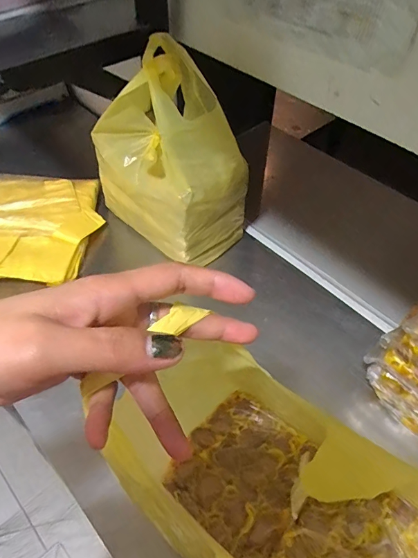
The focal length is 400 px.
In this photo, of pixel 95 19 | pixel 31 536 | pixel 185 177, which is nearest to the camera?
pixel 185 177

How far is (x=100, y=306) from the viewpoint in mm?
180

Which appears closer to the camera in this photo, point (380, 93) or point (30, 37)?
point (380, 93)

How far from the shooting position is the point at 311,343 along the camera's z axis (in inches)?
24.22

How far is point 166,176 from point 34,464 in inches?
40.00

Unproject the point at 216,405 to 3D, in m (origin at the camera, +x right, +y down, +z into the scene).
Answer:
(0.008, 0.133, 0.422)

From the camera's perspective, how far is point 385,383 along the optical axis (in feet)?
1.735

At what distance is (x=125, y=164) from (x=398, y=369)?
18.47 inches

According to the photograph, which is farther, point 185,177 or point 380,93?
point 185,177

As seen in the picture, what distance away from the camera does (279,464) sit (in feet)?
1.256

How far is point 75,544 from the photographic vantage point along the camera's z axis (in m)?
1.115

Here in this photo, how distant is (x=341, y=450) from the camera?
278mm

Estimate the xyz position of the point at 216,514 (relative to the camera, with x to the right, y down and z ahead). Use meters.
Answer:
(0.007, 0.211, 0.359)

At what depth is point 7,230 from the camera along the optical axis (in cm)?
70.0

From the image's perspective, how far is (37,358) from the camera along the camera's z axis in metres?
0.157

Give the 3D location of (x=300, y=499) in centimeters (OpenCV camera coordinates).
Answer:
(8.0, 19.1, 34.8)

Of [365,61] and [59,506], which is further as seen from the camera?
[59,506]

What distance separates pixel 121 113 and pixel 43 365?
1.661 ft

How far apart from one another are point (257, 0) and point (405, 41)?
20.9cm

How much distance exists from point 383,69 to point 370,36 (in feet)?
0.127

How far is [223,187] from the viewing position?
23.32 inches

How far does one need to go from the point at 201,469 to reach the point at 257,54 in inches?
21.73

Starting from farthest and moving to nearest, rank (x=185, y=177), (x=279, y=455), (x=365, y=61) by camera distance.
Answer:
(x=185, y=177) → (x=365, y=61) → (x=279, y=455)
